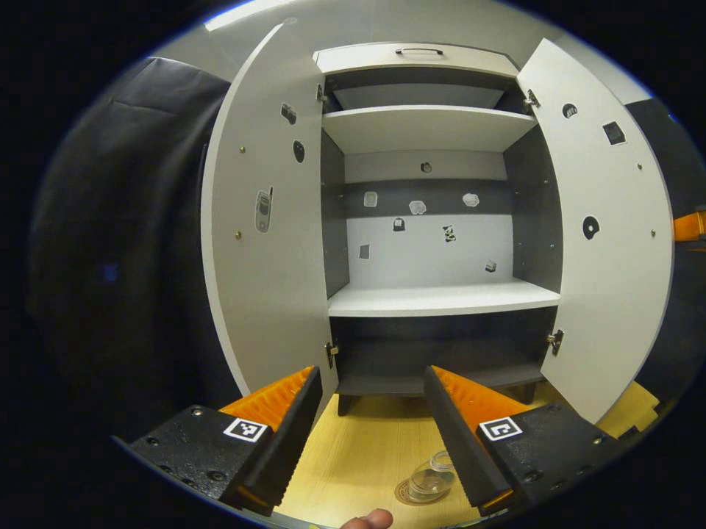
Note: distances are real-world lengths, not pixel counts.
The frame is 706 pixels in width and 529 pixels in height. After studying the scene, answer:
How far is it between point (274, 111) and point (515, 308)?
50.5 cm

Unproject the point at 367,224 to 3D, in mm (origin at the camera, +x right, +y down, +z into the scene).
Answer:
(38, -125, 635)

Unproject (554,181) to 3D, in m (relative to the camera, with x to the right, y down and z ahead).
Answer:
(0.391, -0.191, 0.308)

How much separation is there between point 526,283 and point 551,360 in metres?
0.235

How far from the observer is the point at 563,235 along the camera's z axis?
0.304m

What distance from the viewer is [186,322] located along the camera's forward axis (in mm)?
585

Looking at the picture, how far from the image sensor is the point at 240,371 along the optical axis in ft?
0.560

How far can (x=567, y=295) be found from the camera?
11.22 inches

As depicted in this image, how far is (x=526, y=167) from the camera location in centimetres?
41.4

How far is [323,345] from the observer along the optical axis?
0.375m

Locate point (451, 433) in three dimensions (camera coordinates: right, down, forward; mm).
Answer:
(42, 86, 72)

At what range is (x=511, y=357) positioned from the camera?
0.418m

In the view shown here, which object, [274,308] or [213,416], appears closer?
[213,416]

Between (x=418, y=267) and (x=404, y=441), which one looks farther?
(x=418, y=267)

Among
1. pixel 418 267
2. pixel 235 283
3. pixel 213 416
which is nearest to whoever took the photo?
pixel 213 416

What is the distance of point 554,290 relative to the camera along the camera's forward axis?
345 millimetres

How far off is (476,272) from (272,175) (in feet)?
1.908

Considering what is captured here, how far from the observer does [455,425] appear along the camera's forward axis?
0.071 m

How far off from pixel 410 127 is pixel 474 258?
1.399ft

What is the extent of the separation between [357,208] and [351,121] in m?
0.275

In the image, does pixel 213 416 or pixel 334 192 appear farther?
pixel 334 192

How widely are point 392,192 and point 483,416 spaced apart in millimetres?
622

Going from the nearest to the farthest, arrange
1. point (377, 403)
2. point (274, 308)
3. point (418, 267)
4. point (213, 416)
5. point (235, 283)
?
point (213, 416)
point (235, 283)
point (274, 308)
point (377, 403)
point (418, 267)
